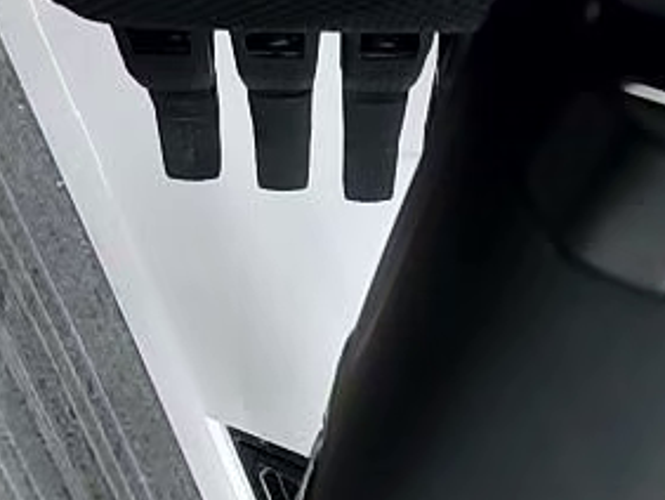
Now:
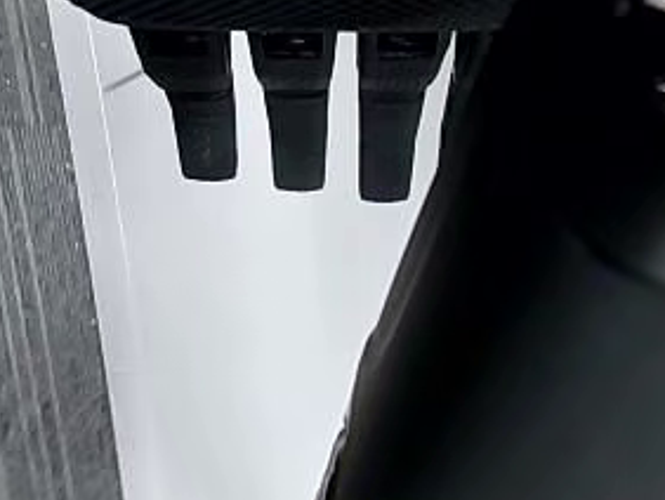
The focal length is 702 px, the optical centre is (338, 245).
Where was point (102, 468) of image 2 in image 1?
[108, 322]
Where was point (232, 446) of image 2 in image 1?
[222, 252]
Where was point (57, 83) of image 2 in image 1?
out of view
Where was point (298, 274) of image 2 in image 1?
hidden
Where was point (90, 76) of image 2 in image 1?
out of view
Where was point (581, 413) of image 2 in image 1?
on the gripper
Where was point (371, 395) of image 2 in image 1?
on the gripper
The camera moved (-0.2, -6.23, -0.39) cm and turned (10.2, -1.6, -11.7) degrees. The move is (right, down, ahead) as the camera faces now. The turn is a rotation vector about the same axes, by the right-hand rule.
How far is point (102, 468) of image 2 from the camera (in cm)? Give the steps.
In image 1: (108, 322)
Lens distortion: small
With the camera's turn undone = (108, 322) rotated by (-10.2, 1.6, 11.7) degrees = (99, 402)
Shift in y = 402 − 468 = -66 px
Pixels from centre = 402 − 245 = 157 px
Depth = (focal length × move down − pixels from centre × move ahead) / shift = (702 × (-6.23) − 157 × (-0.39)) / (-66) = (-4373.46 − (-61.23)) / (-66) = -4312.23 / (-66) = 65.3 cm
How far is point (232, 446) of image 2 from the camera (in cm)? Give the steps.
In image 1: (222, 252)
Lens distortion: small
With the camera's turn undone = (222, 252) rotated by (-10.2, 1.6, 11.7) degrees = (229, 355)
Shift in y = 355 − 446 = -91 px
Pixels from centre = 355 − 245 = 110 px
Depth = (focal length × move down − pixels from centre × move ahead) / shift = (702 × (-6.23) − 110 × (-0.39)) / (-91) = (-4373.46 − (-42.9)) / (-91) = -4330.56 / (-91) = 47.6 cm
